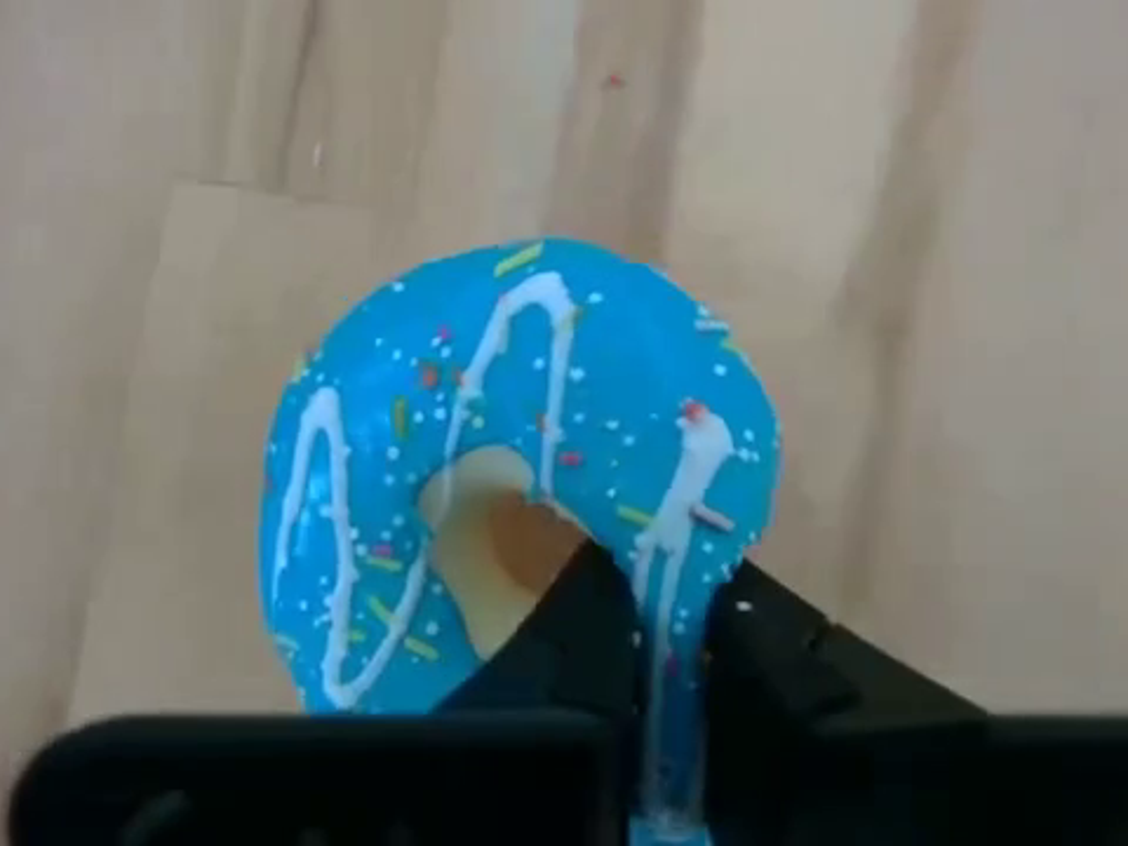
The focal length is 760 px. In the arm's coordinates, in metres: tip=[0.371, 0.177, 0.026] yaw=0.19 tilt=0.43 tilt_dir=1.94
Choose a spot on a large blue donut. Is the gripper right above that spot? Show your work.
Large blue donut: pixel (532, 452)
Spot straight below the gripper: (645, 534)
Error right in the image ≈ -0.016 m
Error up in the image ≈ 0.014 m
Image right, in the arm's axes = (cos(yaw), sin(yaw)) = (cos(0.19), sin(0.19)) = (0.982, 0.189)
Image up, in the arm's axes = (-sin(yaw), cos(yaw)) = (-0.189, 0.982)
Move = error right × image right + error up × image up = -0.016 × (0.982, 0.189) + 0.014 × (-0.189, 0.982) = (-0.018, 0.011) m
Goal = tip + move = (0.371, 0.177) + (-0.018, 0.011) = (0.353, 0.188) m
Length of the move = √((-0.018)² + 0.011²) = 0.021 m
Lined up (within 0.02 m)? 0.021 ≥ 0.02, so no
